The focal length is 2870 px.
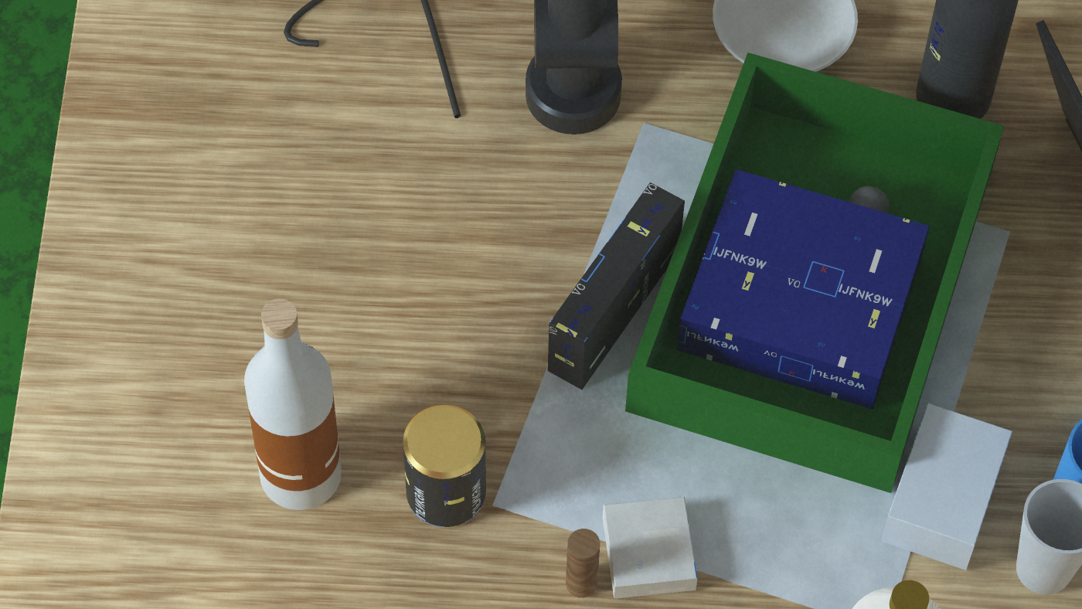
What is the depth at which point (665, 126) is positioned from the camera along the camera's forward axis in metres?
2.866

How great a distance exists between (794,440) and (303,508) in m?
0.458

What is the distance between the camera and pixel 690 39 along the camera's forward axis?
9.574ft

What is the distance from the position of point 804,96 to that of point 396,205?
0.417m

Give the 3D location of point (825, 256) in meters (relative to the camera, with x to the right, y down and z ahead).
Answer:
(0.269, -0.045, 2.717)

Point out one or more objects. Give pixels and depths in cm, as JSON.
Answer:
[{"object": "box", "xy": [802, 288], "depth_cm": 269.9}]

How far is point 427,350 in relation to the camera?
8.976 ft

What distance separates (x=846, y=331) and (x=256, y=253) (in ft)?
1.896

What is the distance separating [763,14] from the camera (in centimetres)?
293.0

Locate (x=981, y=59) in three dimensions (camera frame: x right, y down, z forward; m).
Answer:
(0.425, -0.237, 2.768)

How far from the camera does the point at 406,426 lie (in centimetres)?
257.6

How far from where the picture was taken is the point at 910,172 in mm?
2836

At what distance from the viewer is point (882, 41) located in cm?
292.0

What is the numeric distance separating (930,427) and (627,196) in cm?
39.6

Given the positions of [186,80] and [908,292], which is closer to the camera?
[908,292]

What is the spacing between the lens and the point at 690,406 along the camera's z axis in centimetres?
265.3

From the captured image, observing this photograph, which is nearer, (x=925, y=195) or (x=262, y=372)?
(x=262, y=372)

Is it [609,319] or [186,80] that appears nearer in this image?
[609,319]
